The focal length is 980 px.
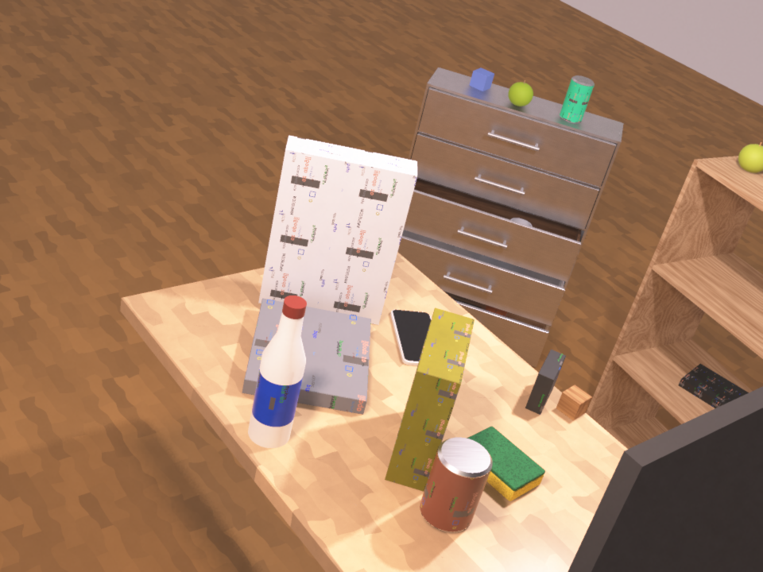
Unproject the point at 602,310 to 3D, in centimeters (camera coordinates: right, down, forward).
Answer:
(77.4, 8.5, 342.9)

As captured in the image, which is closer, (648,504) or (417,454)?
(648,504)

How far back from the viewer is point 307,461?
1367 millimetres

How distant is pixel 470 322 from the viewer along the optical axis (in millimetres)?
1386

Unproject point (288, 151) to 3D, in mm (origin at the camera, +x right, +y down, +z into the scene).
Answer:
(-143, -207, 1505)

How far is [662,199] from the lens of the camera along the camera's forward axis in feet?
14.213

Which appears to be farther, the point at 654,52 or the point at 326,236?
the point at 654,52

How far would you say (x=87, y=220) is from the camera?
3.206m

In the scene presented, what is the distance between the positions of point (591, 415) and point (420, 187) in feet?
2.882

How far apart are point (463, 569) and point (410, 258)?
5.852ft

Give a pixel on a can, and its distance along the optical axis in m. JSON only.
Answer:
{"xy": [455, 484], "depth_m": 1.262}

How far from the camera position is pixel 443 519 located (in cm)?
129.7

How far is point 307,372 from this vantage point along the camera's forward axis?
1.486m

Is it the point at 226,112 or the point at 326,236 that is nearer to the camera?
the point at 326,236

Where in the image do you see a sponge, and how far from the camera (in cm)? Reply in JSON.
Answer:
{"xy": [509, 465], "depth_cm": 140.9}

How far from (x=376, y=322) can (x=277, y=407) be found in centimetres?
38.2

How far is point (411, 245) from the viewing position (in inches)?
116.86

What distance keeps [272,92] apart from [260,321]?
2.992 metres

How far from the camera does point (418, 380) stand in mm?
1272
